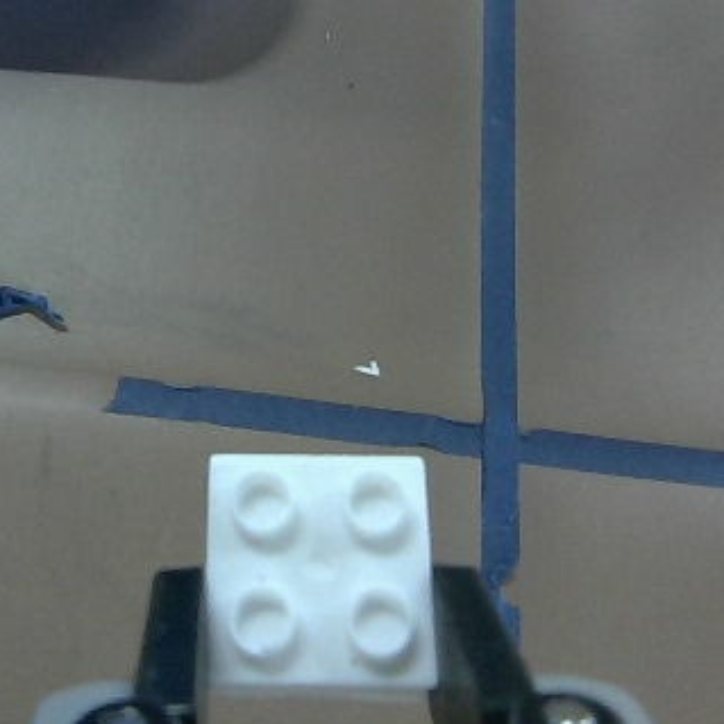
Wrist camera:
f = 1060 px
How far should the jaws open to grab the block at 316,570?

~3.1 cm

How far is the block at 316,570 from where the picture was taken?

~14.7 cm

